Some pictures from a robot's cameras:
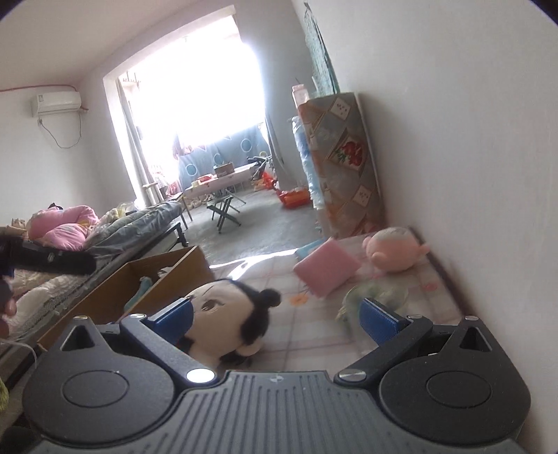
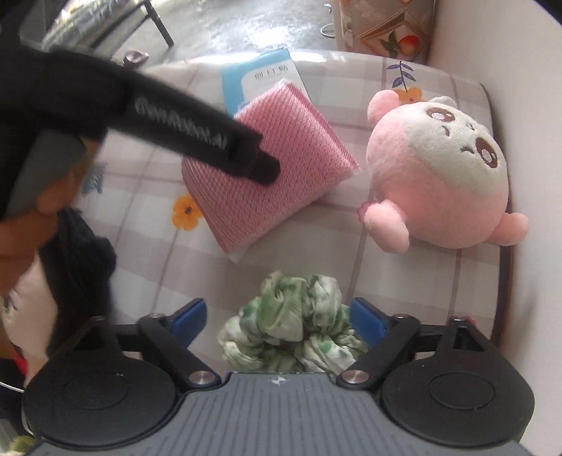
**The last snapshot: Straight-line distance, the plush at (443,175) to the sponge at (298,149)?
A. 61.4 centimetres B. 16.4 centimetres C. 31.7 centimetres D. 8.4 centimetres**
D. 8.4 centimetres

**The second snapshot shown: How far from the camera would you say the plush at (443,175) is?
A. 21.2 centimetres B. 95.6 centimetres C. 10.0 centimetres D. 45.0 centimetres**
C. 10.0 centimetres

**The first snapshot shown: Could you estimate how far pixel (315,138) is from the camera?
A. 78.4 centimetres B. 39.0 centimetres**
A. 78.4 centimetres

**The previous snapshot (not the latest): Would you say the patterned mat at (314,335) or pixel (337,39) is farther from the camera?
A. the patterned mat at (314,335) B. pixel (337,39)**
B. pixel (337,39)

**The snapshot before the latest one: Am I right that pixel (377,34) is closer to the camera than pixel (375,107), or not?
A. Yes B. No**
A. Yes

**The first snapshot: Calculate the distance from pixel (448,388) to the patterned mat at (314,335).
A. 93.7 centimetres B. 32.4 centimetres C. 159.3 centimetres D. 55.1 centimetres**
B. 32.4 centimetres

